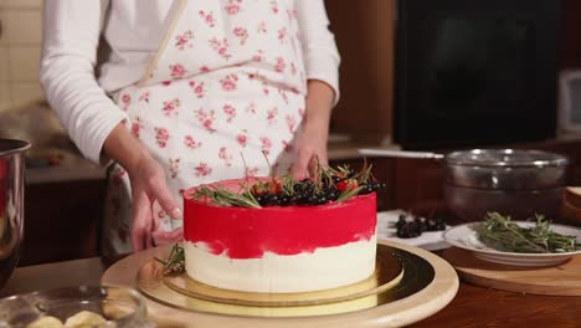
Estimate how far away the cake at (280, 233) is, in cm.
120.8
